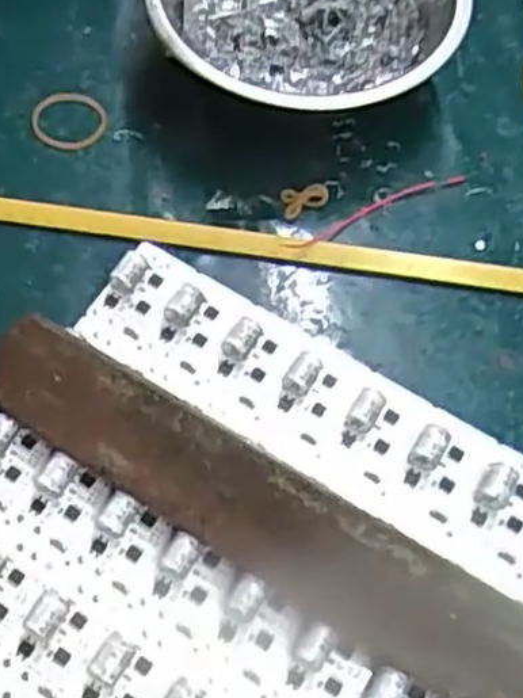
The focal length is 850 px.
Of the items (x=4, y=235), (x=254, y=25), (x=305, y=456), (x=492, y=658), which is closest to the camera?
(x=492, y=658)

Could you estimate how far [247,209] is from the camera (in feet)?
1.15

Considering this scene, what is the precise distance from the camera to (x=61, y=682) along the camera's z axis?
10.11 inches

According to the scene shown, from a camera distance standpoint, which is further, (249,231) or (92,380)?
(249,231)

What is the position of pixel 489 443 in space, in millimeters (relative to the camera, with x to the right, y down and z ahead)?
(80, 34, 310)

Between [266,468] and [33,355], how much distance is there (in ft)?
0.29

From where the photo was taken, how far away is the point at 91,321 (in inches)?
12.55

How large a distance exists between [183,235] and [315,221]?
0.05m

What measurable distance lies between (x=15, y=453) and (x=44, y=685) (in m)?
0.08

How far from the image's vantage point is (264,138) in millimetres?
359

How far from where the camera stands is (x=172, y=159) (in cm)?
36.1

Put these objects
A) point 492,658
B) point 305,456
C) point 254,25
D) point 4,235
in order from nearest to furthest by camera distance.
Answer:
point 492,658
point 305,456
point 4,235
point 254,25

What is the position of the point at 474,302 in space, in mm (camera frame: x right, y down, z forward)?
(80, -17, 337)

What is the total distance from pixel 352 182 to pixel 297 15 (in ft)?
0.29

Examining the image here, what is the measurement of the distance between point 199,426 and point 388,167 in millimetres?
152

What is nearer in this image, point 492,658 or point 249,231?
point 492,658

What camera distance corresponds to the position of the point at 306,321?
32.7 cm

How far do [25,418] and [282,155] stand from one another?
0.510 feet

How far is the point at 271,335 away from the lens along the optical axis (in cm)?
31.9

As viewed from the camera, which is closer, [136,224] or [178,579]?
[178,579]

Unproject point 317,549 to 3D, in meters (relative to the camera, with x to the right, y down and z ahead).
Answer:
(0.017, 0.063, 0.264)

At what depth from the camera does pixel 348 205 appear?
0.35 m

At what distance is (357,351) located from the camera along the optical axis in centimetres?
32.4
